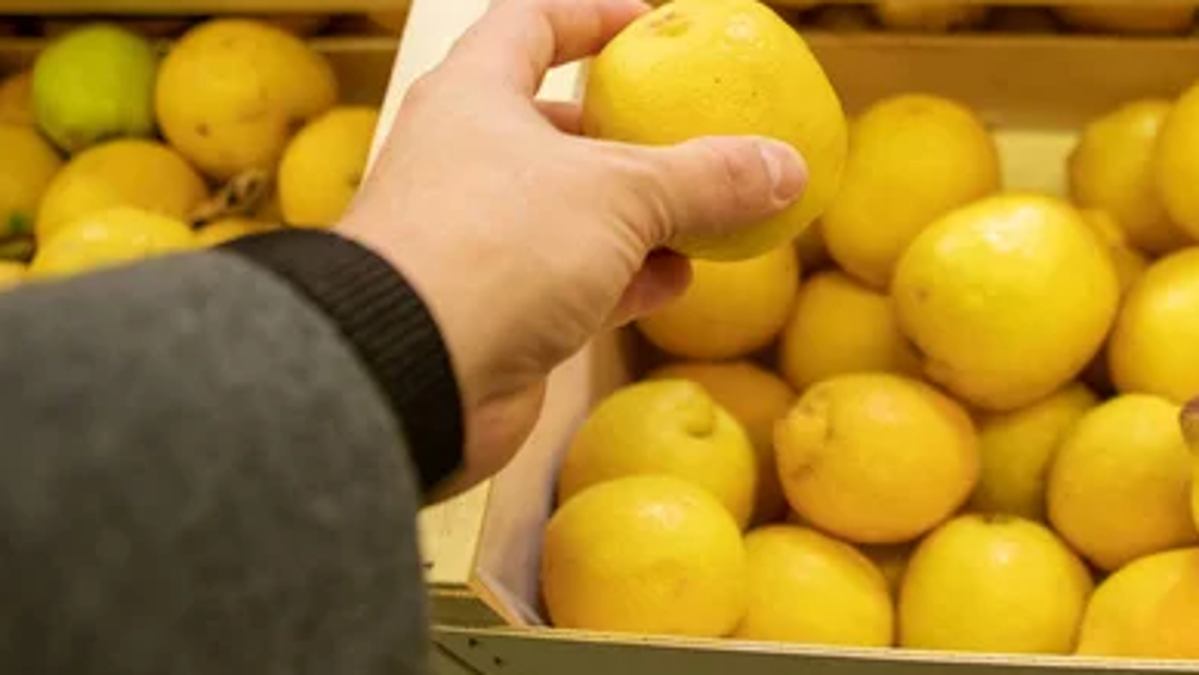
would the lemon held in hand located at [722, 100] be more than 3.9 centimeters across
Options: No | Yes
Yes

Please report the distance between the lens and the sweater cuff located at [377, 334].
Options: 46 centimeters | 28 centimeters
46 centimeters

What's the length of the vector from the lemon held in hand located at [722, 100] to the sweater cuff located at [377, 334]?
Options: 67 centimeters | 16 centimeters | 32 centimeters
16 centimeters

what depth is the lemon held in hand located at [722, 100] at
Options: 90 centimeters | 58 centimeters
58 centimeters

